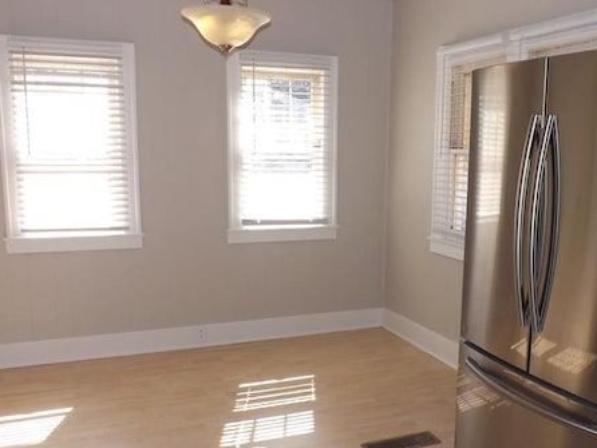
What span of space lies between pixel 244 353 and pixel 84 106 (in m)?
2.07

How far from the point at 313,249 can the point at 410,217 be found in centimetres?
83

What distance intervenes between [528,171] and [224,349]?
3.16 metres

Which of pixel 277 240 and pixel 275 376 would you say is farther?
pixel 277 240

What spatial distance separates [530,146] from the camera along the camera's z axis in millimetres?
2149

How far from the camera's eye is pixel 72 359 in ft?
14.9

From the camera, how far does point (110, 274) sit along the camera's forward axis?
4621 millimetres

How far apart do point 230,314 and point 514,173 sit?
3123 mm

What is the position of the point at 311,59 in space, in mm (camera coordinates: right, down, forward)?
(103, -1255, 4846)

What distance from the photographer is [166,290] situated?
4757 millimetres

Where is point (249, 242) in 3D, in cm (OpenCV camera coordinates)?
(-38, 15, 490)

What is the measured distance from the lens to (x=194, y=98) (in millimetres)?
4656

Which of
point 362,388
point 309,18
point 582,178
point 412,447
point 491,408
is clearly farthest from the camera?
point 309,18

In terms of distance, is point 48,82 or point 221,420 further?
point 48,82

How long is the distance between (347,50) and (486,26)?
1325 mm

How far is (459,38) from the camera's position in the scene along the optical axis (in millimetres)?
4182

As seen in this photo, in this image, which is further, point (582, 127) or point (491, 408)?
point (491, 408)

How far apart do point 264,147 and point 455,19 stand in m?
1.67

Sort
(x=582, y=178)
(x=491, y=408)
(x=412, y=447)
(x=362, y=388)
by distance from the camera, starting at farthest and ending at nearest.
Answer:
(x=362, y=388) → (x=412, y=447) → (x=491, y=408) → (x=582, y=178)

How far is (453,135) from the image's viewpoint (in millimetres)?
4306

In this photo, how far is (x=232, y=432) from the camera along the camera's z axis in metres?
3.35

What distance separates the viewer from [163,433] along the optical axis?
3.36 meters

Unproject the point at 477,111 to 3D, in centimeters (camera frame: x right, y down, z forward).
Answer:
(72, -45, 249)
